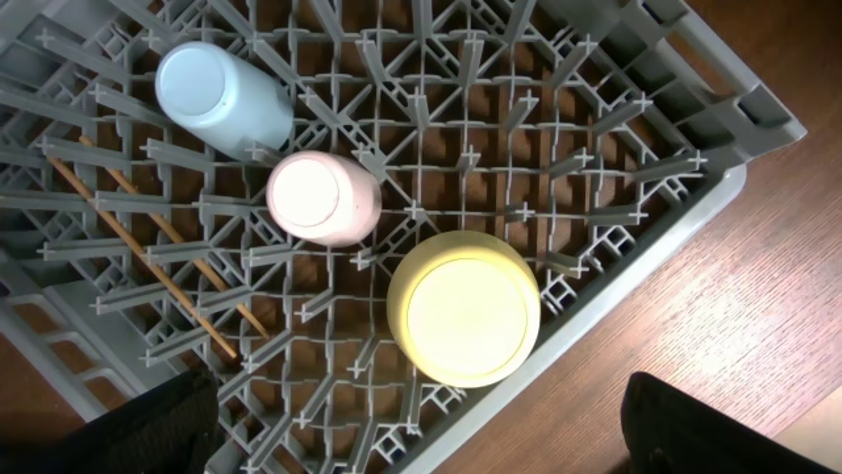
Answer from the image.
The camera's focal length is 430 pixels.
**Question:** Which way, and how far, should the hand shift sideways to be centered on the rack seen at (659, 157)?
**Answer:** Right by 21.0 cm

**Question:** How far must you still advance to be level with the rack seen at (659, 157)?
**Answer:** About 29.6 cm

